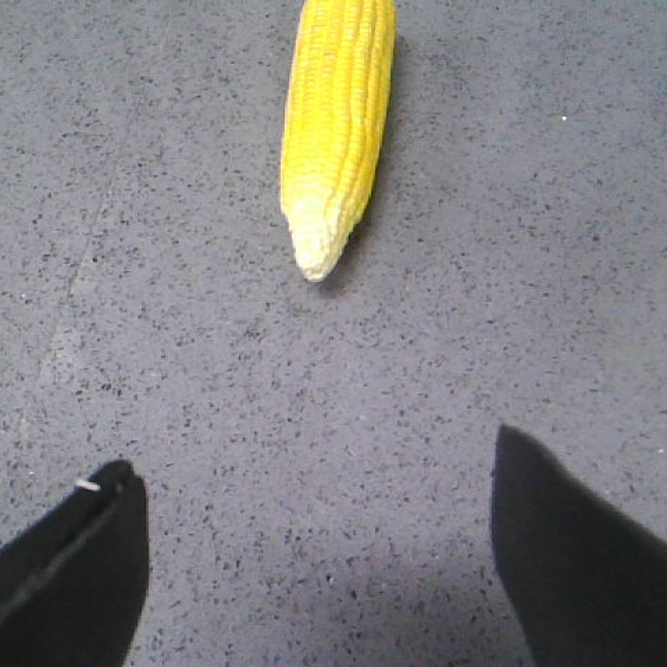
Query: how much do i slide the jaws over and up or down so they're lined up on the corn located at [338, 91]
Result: Just 0.3 inches right and 2.3 inches up.
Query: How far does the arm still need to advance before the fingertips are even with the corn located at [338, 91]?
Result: 9.1 inches or so.
